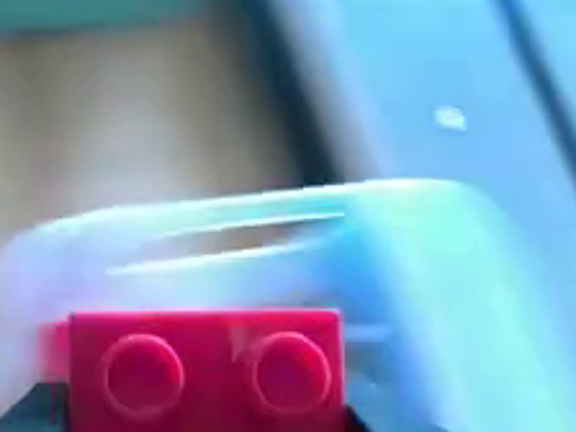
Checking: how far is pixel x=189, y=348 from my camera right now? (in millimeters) I'd estimate 89 mm.
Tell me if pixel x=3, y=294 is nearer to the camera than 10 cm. no
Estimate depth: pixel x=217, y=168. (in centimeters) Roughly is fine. That's 29 cm.
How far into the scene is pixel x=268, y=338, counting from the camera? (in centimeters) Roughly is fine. Roughly 9 cm.
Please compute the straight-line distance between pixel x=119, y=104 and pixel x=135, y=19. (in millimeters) Somewhere around 35 mm.
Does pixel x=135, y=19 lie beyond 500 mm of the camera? no
